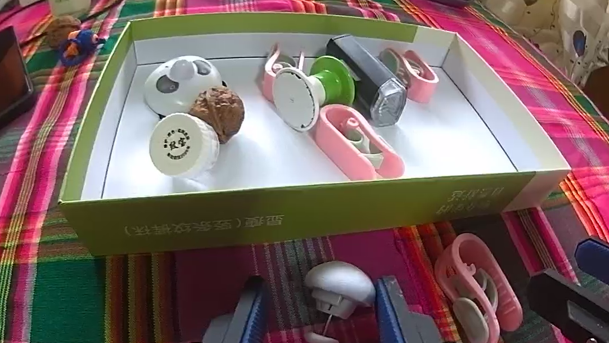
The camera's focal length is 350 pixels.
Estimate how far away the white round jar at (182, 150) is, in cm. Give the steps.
True span ≈ 2.6 cm
Edges: (175, 177), (193, 115)
Span in pixels = √((193 − 175)² + (177 − 115)²) = 65 px
Depth = focal length × true span ÷ span in pixels = 350 × 2.6 ÷ 65 = 14.0 cm
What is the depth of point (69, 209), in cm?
9.4
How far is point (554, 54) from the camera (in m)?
0.57
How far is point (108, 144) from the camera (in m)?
0.15
